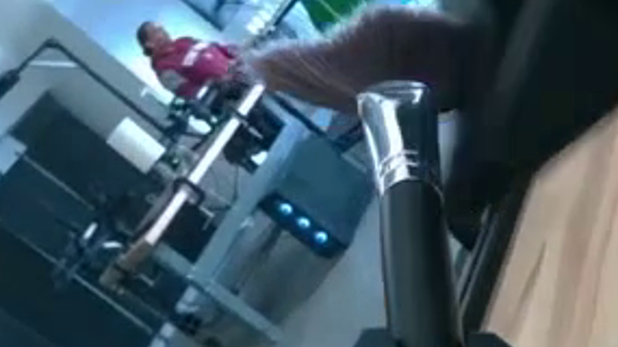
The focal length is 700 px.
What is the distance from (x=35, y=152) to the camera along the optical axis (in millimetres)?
4294

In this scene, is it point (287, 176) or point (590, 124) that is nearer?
point (590, 124)

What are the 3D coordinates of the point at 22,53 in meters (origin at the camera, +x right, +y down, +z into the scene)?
(-1.686, -0.700, 4.422)

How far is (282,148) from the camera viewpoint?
3870mm

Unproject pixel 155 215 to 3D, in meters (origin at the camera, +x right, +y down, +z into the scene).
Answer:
(-0.771, 0.223, 3.644)

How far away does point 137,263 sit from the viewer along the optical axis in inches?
142.04

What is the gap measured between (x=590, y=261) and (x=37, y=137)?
4.233 meters

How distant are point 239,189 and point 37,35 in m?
1.593

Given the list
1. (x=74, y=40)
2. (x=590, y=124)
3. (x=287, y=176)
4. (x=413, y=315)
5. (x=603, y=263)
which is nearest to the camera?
(x=413, y=315)

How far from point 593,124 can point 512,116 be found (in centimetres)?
1.8

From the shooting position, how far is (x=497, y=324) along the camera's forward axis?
536 mm

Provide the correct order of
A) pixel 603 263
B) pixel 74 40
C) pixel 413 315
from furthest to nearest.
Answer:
pixel 74 40 → pixel 603 263 → pixel 413 315

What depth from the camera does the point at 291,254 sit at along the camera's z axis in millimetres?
4303

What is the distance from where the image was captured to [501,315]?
0.543m

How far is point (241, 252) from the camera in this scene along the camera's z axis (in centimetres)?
420.7

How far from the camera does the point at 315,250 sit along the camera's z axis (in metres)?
3.843

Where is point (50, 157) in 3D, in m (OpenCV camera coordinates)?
(-1.505, -0.083, 4.306)

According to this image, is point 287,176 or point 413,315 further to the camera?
point 287,176

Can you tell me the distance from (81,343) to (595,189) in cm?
402.8

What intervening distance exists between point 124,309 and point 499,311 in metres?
3.963

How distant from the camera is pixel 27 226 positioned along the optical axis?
4150mm

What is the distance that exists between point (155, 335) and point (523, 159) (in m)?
4.378
